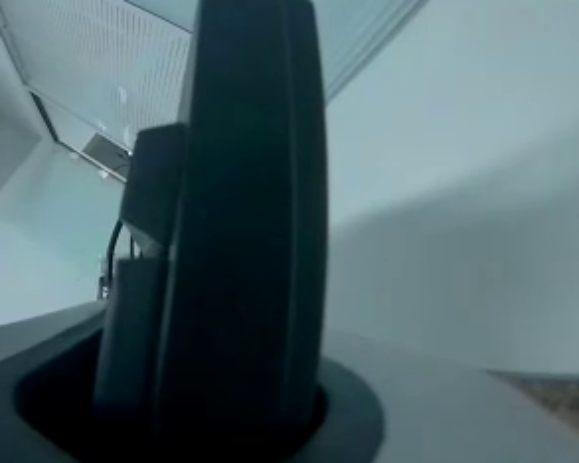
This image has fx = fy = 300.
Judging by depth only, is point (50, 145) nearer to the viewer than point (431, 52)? No
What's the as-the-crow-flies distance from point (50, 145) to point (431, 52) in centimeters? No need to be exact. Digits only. 272
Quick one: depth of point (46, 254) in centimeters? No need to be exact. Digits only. 186
